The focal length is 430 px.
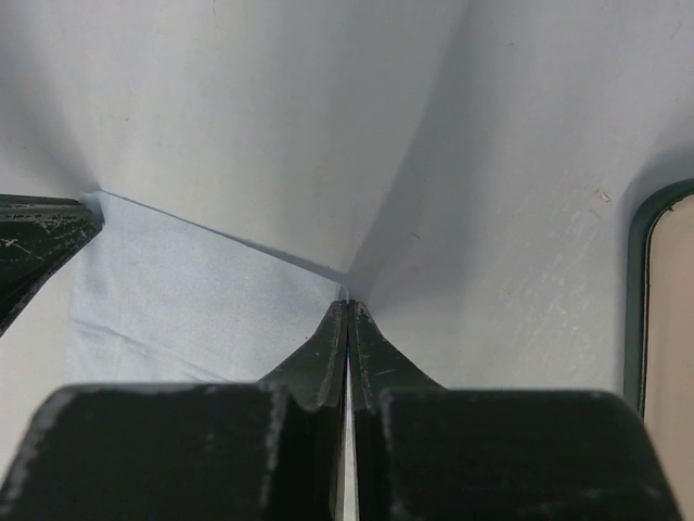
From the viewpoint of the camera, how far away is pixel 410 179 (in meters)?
0.136

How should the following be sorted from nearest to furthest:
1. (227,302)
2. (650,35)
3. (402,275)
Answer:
(650,35), (402,275), (227,302)

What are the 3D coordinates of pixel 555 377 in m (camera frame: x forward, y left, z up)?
(0.142, -0.069, -0.038)

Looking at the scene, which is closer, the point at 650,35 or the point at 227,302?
the point at 650,35

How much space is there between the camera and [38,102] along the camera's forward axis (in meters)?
0.164

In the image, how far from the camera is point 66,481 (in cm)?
3.0

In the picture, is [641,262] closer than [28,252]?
Yes

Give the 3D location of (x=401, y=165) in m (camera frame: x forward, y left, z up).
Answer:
(0.135, -0.016, 0.031)

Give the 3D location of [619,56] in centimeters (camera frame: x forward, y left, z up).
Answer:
(11.2, -7.2, 5.5)

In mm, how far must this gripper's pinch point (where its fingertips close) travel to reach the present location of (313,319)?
17

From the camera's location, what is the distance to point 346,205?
144mm

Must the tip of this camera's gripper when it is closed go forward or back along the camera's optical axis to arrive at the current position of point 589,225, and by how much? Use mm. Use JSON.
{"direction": "back", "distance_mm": 24}

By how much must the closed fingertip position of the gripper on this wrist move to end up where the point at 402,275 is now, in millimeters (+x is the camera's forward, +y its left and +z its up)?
(-4, -19, 13)

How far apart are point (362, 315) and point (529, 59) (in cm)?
8.7

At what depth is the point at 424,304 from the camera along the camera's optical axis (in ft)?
0.482

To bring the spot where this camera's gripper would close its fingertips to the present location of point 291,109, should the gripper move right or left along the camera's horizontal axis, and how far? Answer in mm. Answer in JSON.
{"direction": "left", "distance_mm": 19}

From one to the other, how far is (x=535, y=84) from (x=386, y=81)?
4.3 cm

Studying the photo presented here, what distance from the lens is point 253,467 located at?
0.100 ft

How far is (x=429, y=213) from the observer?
0.137 metres

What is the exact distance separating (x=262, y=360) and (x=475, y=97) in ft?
0.407

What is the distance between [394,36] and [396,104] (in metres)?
0.019

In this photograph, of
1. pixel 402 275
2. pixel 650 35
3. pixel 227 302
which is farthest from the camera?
pixel 227 302

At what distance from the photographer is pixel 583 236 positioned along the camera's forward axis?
0.127 meters

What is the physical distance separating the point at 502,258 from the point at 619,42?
66 millimetres

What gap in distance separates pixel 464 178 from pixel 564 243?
36mm

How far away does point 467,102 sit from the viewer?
12.5 centimetres

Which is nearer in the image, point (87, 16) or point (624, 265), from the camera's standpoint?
point (624, 265)
